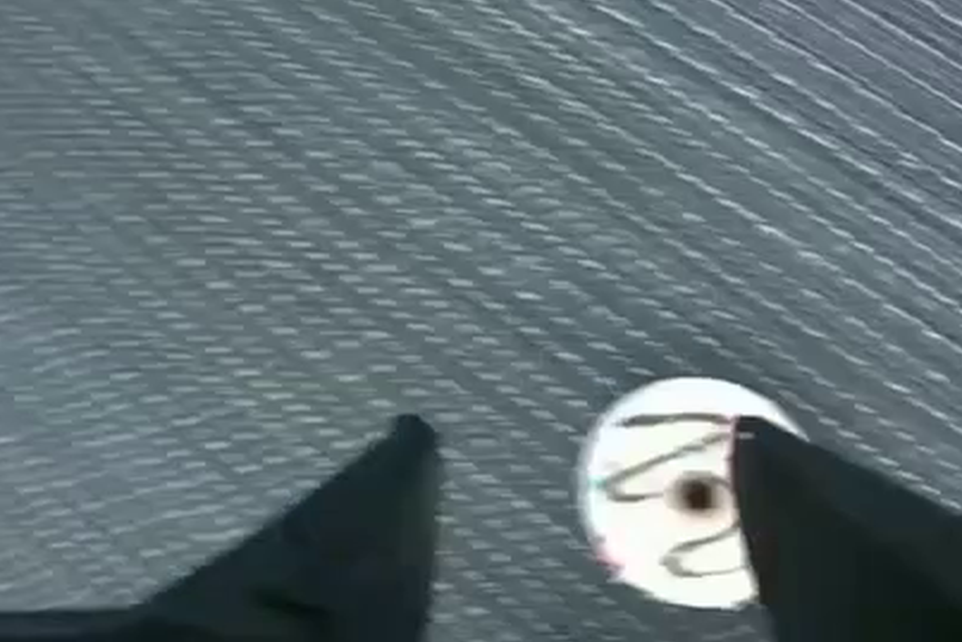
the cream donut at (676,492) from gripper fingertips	6.5 cm
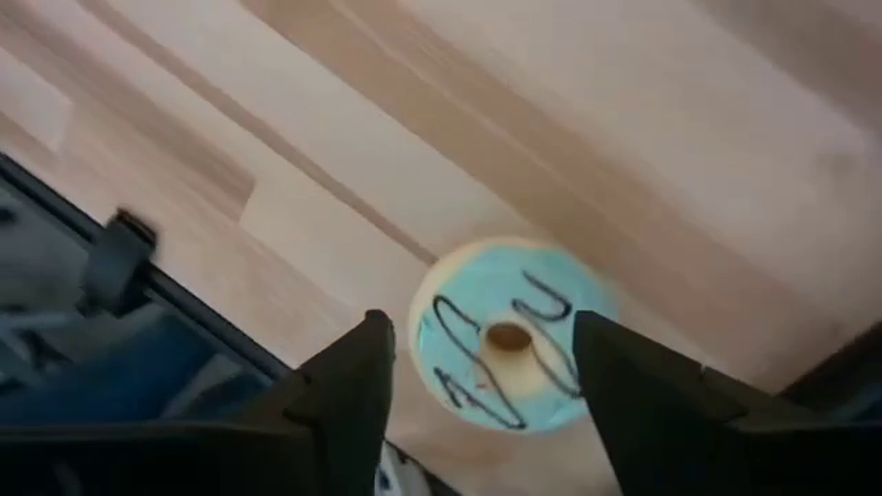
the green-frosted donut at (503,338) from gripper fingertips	6.6 cm
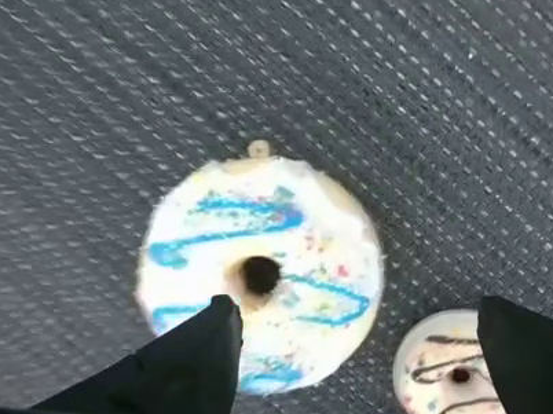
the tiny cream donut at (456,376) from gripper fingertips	6.4 cm
